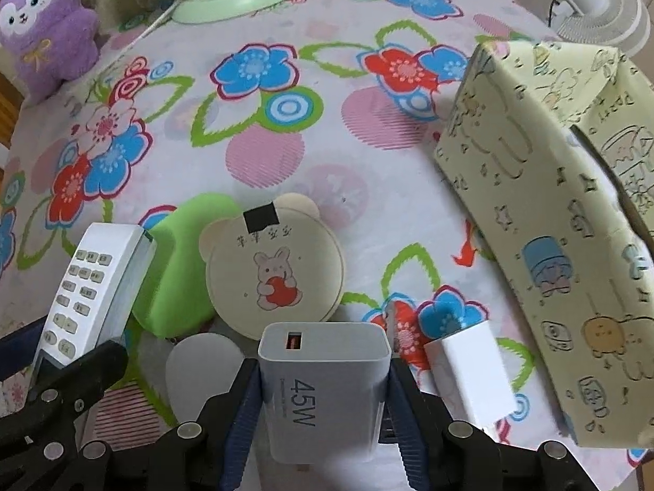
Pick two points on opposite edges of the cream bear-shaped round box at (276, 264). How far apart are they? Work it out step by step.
True span ~ 7.3 cm
Endpoints: (207, 285), (340, 246)
Apparent span = sqrt((340 - 207)**2 + (285 - 246)**2) = 139 px
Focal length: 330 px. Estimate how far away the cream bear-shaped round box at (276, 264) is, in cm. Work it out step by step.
Distance = focal length * true span / apparent span = 330 * 7.3 / 139 = 17.3 cm
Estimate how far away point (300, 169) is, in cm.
20.0
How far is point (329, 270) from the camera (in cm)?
17.2
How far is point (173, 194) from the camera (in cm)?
20.2
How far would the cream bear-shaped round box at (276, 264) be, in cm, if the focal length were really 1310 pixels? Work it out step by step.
Distance = focal length * true span / apparent span = 1310 * 7.3 / 139 = 68.8 cm
